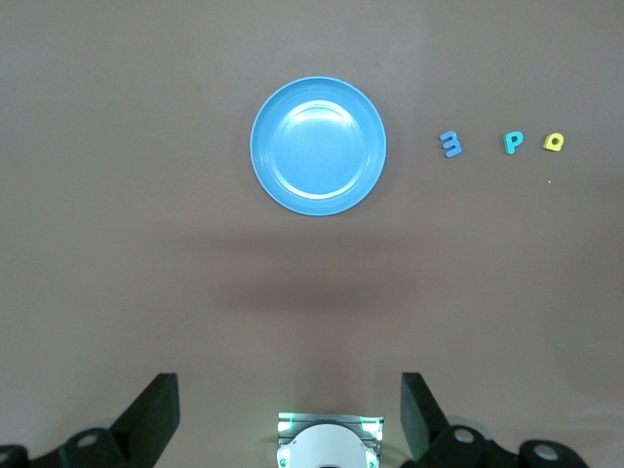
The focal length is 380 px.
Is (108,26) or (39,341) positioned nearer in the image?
(108,26)

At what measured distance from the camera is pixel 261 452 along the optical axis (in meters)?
0.710

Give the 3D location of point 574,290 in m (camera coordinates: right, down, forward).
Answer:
(0.438, 0.088, 0.632)

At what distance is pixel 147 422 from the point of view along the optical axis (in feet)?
0.401

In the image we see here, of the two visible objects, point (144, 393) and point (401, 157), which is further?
point (401, 157)

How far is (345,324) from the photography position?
64.3 centimetres

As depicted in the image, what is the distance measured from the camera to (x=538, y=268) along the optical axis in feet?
2.040

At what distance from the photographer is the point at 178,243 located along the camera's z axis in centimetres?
60.6

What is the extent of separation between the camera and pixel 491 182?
1.923 feet

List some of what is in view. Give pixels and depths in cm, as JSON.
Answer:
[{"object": "blue plate", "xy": [318, 146], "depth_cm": 56.5}]

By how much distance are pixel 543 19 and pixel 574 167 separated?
0.722 feet

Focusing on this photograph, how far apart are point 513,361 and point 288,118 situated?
0.565 metres

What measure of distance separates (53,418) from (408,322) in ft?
2.190

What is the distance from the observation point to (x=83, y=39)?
0.531 meters

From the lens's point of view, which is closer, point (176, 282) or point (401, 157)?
point (401, 157)

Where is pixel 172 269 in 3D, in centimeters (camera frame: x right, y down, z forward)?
(-23.4, 5.1, 61.7)

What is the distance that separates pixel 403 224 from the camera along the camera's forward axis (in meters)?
0.602

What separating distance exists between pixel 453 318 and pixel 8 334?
76.4 centimetres
